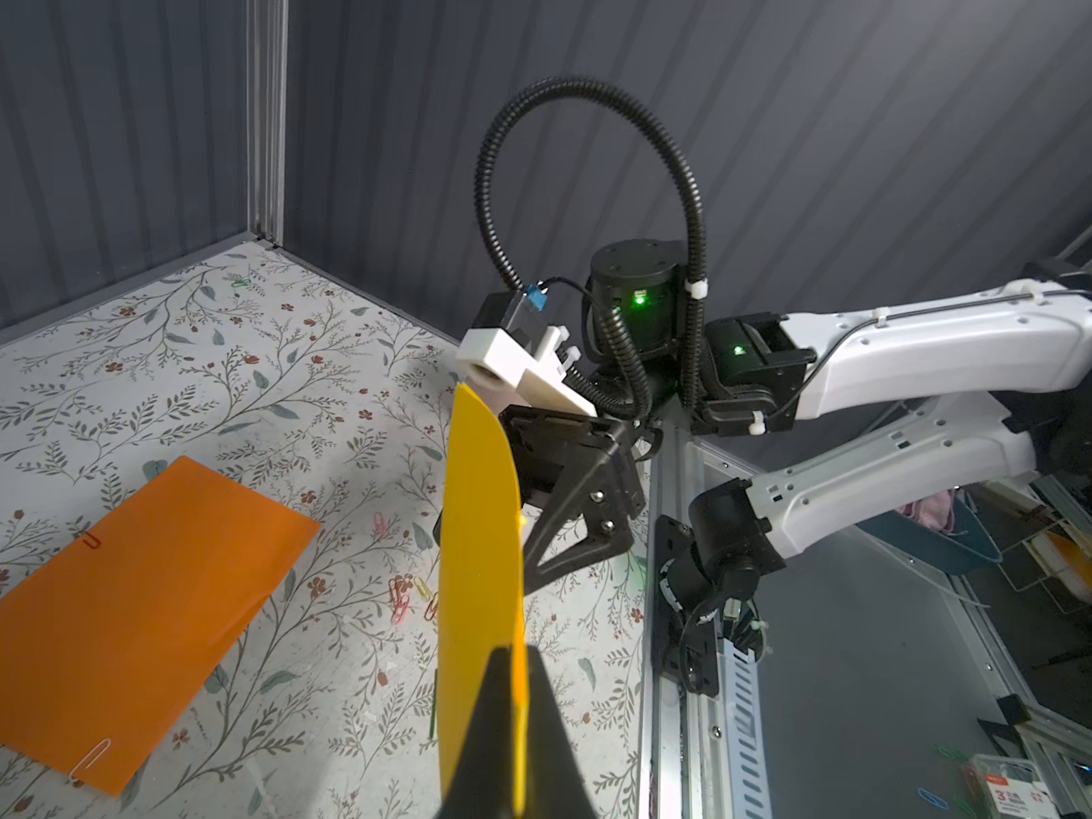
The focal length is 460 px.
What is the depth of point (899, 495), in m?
0.403
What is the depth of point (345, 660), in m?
0.374
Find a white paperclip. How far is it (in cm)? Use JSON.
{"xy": [99, 749], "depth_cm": 29.1}
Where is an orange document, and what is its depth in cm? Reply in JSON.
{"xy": [77, 669], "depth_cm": 31.3}
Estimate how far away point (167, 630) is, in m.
0.345
